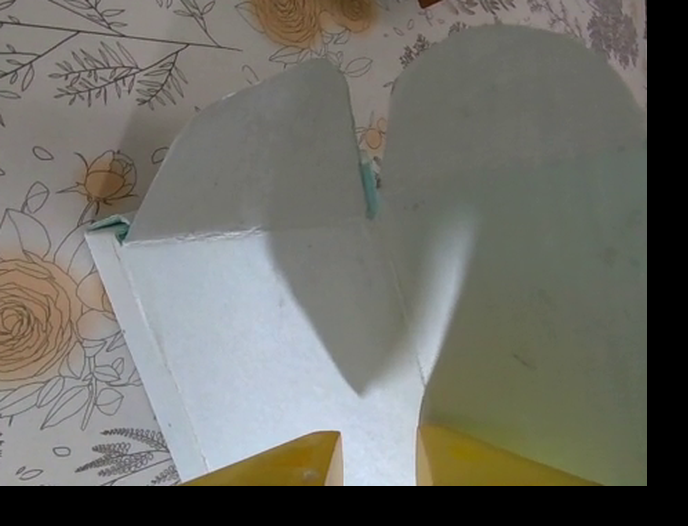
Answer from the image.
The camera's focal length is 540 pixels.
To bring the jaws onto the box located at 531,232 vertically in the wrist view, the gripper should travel 4.1 cm up.
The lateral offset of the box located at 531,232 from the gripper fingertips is 2.2 cm right.
